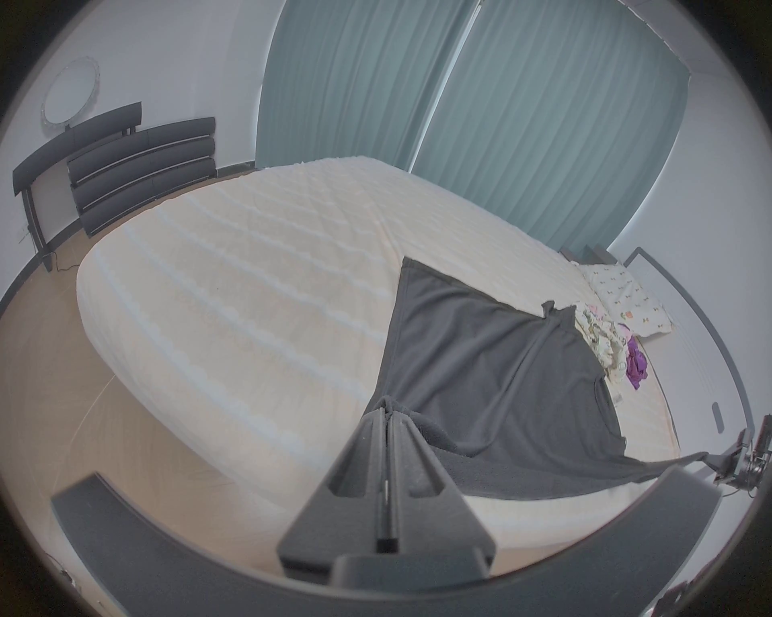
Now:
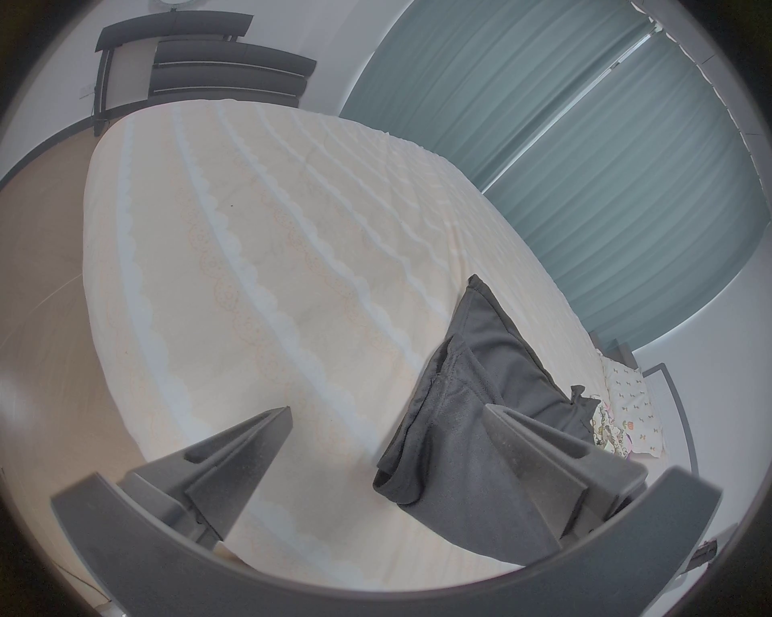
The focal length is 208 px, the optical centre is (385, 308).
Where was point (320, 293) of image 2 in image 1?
[297, 318]
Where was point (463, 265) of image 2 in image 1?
[397, 252]
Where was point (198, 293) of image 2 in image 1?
[226, 349]
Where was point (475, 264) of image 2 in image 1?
[409, 244]
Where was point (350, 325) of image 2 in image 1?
[323, 329]
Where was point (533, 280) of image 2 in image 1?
[477, 230]
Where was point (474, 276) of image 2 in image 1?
[405, 258]
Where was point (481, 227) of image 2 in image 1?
[411, 208]
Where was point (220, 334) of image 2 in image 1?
[250, 364]
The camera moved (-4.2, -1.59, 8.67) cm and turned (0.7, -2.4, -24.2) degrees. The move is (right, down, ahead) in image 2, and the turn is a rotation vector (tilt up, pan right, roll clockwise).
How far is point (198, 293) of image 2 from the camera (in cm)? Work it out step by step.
In image 1: (226, 349)
Lens distortion: too large to triangulate
Estimated depth ≈ 10.9 cm
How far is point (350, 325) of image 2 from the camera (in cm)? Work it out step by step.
In image 1: (323, 329)
Lens distortion: small
Without the rotation = (323, 329) rotated by (-0.7, 2.4, 24.2) degrees = (328, 306)
Parallax in x = 328 - 350 = -22 px
Pixels from centre = 328 - 385 = -57 px
Depth = (focal length * move right - pixels from centre * move ahead) / parallax = (208 * (-4.2) - (-57) * 8.67) / (-22) = (-873.6 - (-494.19)) / (-22) = -379.41 / (-22) = 17.2 cm
